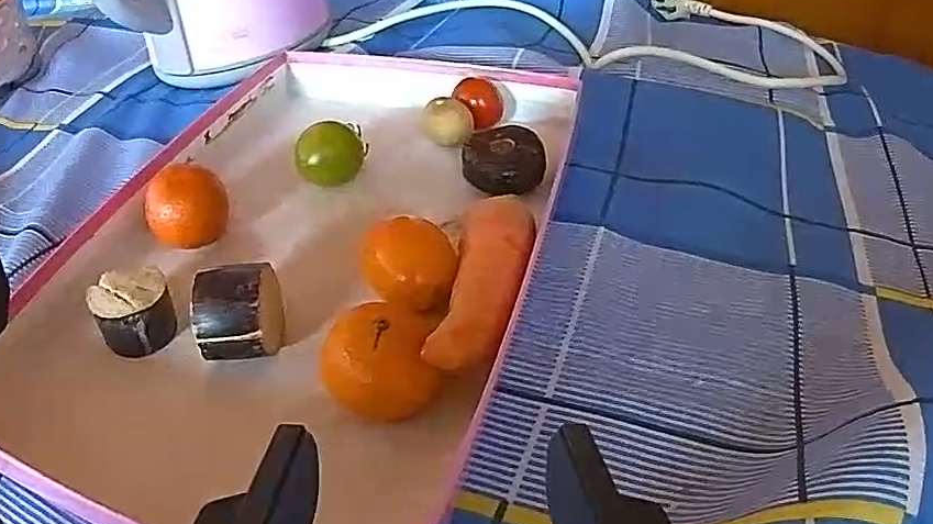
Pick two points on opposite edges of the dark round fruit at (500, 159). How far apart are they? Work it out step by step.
Physical span ≈ 4.0 cm
Edge pixels: (462, 159), (546, 159)
Span in pixels = 546 - 462 = 84 px
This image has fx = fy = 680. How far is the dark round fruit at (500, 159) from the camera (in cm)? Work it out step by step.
Depth = focal length × physical span / span in pixels = 680 × 4.0 / 84 = 32.4 cm
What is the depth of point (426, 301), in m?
0.244
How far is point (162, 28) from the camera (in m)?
0.408
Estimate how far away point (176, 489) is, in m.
0.202
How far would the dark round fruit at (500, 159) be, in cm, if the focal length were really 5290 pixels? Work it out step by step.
Depth = focal length × physical span / span in pixels = 5290 × 4.0 / 84 = 251.9 cm
